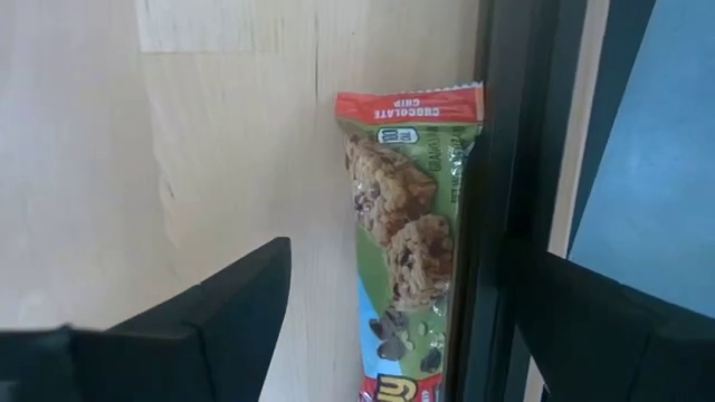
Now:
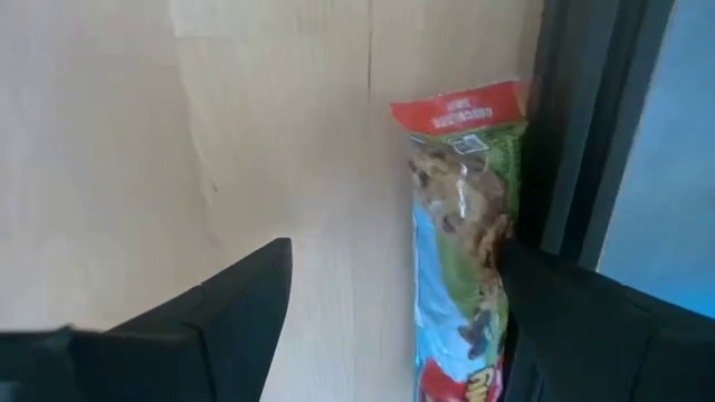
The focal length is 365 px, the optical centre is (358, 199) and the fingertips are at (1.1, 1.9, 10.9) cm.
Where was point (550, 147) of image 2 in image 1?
[482, 149]
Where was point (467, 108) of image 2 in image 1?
[414, 106]
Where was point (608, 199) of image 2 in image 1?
[547, 202]
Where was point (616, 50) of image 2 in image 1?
[540, 50]
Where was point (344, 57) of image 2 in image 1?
[292, 66]
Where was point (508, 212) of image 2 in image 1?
[440, 215]
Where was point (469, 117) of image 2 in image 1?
[413, 114]
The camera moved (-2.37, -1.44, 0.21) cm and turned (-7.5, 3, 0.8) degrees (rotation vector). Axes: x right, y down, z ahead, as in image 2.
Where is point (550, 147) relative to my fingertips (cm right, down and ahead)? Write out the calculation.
Same point in image 1: (482, 149)
Lens distortion: small
Corrected for the turn = (482, 149) rotated by (7.5, -3, -0.8) degrees = (463, 99)
Parallax in x = 463 − 550 = -87 px
Pixels from centre = 463 − 358 = 105 px
Depth = (focal length × move right − pixels from centre × move ahead) ÷ parallax = (365 × (-2.37) − 105 × 0.21) ÷ (-87) = (-865.05 − 22.05) ÷ (-87) = -887.1 ÷ (-87) = 10.2 cm
Right of the camera = (x − centre x) × depth ÷ focal length = (550 − 358) × 10.2 ÷ 365 = 5.4 cm
Down from the camera = (y − centre y) × depth ÷ focal length = (147 − 199) × 10.2 ÷ 365 = -1.5 cm
Offset = (right, down, depth) − fingertips = (5.4, -1.5, 10.2) − (1.1, 1.9, 10.9) = (4.3, -3.4, -0.7) cm
Would the fingertips close on that exact spot? no
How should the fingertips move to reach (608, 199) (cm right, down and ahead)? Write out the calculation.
Same point in image 1: (547, 202)
Lens distortion: small
Corrected for the turn = (547, 202) rotated by (7.5, -3, -0.8) degrees = (524, 152)
Parallax in x = 524 − 608 = -84 px
Pixels from centre = 524 − 358 = 166 px
Depth = (focal length × move right − pixels from centre × move ahead) ÷ parallax = (365 × (-2.37) − 166 × 0.21) ÷ (-84) = (-865.05 − 34.86) ÷ (-84) = -899.91 ÷ (-84) = 10.7 cm
Right of the camera = (x − centre x) × depth ÷ focal length = (608 − 358) × 10.7 ÷ 365 = 7.3 cm
Down from the camera = (y − centre y) × depth ÷ focal length = (199 − 199) × 10.7 ÷ 365 = 0.0 cm
Offset = (right, down, depth) − fingertips = (7.3, 0.0, 10.7) − (1.1, 1.9, 10.9) = (6.2, -1.9, -0.2) cm
Would the fingertips close on that exact spot? no
